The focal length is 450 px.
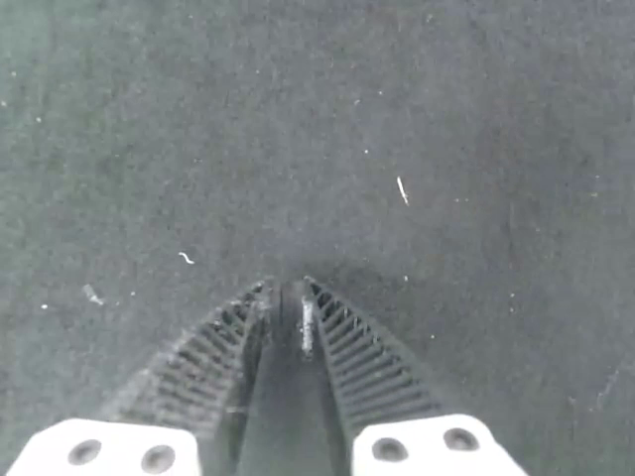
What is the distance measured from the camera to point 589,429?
6.12 inches

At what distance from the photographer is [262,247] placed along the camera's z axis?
14.4 centimetres

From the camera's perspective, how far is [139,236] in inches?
5.44

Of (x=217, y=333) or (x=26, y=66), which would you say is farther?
(x=26, y=66)

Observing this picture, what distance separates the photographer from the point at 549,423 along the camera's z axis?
6.04 inches

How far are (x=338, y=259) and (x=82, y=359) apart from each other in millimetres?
83

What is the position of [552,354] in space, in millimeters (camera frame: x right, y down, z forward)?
(82, 42, 156)

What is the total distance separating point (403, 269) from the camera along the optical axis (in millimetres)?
150

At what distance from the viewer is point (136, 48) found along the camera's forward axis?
0.466 ft

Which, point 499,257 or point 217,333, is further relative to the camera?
point 499,257

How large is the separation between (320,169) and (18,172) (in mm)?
91

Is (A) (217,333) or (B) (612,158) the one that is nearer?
(A) (217,333)

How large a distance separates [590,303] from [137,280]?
0.504 feet

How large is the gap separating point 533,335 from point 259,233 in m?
0.100

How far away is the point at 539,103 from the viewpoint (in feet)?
0.530

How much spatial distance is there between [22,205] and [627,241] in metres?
0.203

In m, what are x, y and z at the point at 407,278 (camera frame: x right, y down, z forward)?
(0.031, 0.015, 0.150)

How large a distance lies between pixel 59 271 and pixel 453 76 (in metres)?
0.143

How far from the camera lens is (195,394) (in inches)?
3.56

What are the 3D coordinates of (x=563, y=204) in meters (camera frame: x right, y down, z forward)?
(0.089, -0.010, 0.160)

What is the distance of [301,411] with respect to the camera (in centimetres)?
14.1
